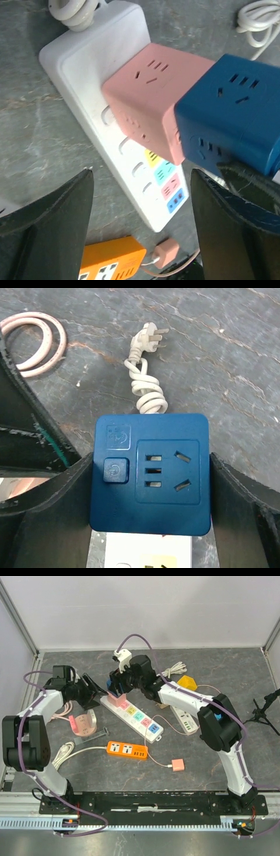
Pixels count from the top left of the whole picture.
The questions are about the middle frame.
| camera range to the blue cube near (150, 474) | 122 mm |
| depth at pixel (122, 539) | 231 mm |
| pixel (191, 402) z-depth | 281 mm |
